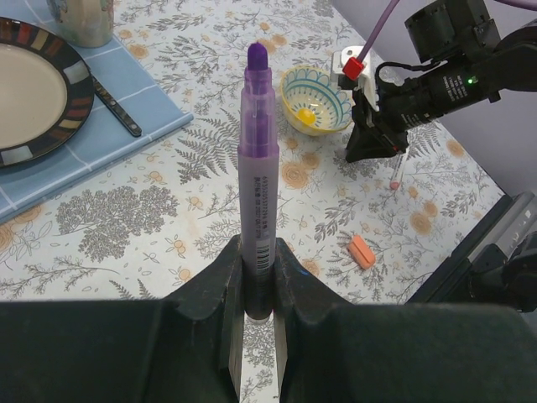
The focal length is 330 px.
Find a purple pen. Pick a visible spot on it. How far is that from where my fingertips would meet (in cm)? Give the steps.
Where the fingertips would meet: at (258, 244), depth ≈ 14.9 cm
Purple pen: at (258, 142), depth ≈ 8.1 cm
Forward = object depth - fingertip depth = 8.1 - 14.9 = -6.8 cm
Right of the fingertips ≈ 0.0 cm
Down from the fingertips ≈ -3.3 cm
Distance = √(forward² + right² + down²) = √((-6.8)² + 0.0² + (-3.3)²) = 7.6 cm
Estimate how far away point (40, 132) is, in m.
0.376
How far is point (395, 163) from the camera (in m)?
0.561
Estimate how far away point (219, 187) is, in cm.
43.5
